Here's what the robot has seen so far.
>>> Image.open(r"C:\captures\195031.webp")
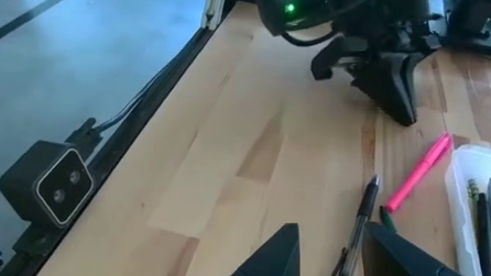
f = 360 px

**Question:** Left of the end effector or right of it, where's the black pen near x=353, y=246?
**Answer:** right

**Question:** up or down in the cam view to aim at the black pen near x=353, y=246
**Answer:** down

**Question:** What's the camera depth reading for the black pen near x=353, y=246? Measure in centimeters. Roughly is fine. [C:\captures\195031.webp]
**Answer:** 28

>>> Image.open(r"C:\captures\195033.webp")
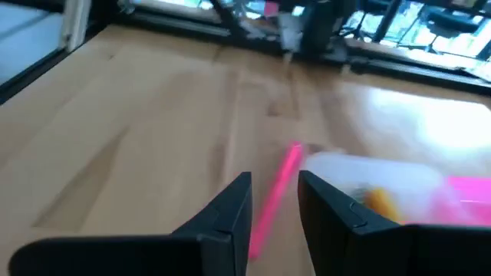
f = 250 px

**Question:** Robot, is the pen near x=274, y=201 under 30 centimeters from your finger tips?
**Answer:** Yep.

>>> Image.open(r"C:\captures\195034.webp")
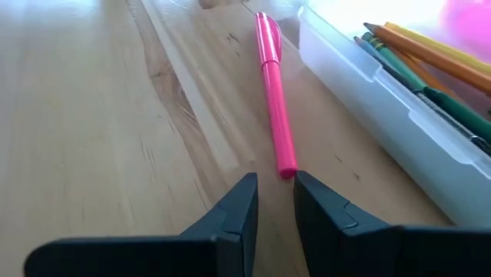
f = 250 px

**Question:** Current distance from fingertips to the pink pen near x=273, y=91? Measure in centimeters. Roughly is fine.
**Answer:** 4

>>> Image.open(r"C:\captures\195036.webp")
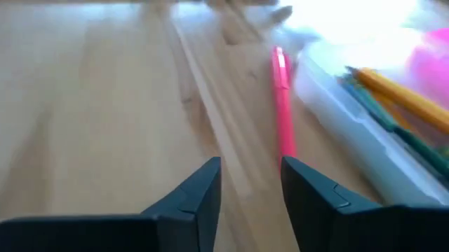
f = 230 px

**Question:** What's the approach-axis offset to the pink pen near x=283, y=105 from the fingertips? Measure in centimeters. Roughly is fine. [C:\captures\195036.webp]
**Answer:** 6

